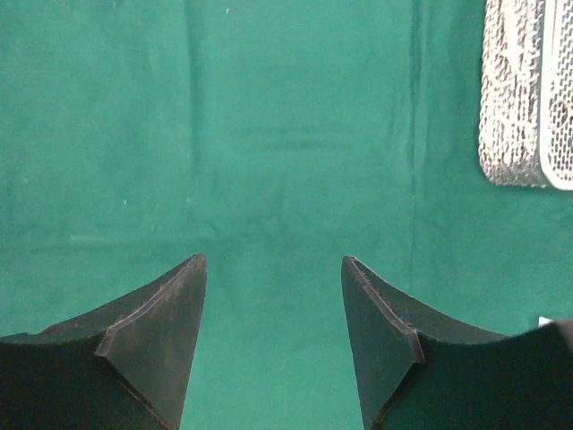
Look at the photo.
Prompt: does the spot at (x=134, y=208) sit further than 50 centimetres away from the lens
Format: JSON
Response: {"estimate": false}

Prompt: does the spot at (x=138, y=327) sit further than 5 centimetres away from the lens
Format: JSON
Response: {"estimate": true}

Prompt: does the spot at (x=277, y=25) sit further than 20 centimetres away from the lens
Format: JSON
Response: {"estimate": true}

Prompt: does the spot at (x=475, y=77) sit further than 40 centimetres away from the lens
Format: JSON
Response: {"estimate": false}

